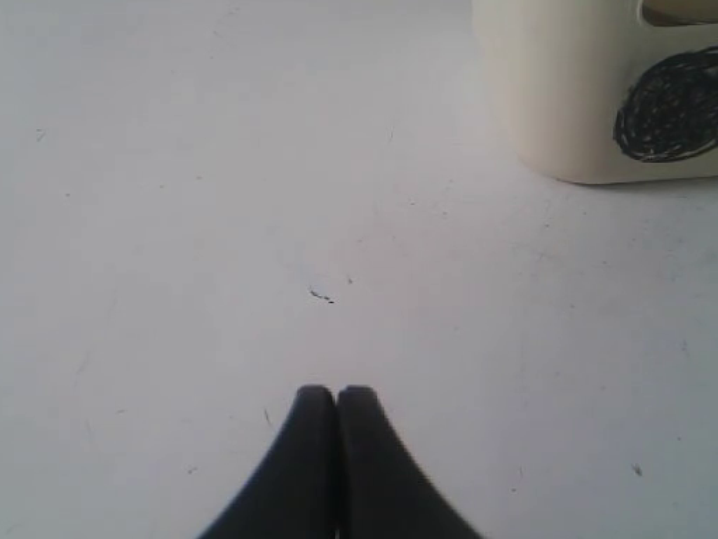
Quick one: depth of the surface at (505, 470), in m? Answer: 0.25 meters.
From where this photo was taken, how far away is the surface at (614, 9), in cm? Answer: 29 centimeters.
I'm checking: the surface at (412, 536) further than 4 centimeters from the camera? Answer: Yep.
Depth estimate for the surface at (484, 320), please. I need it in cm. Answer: 31 centimeters.
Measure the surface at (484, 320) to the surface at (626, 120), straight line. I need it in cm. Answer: 12 centimeters.
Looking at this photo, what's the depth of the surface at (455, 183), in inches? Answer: 15 inches.
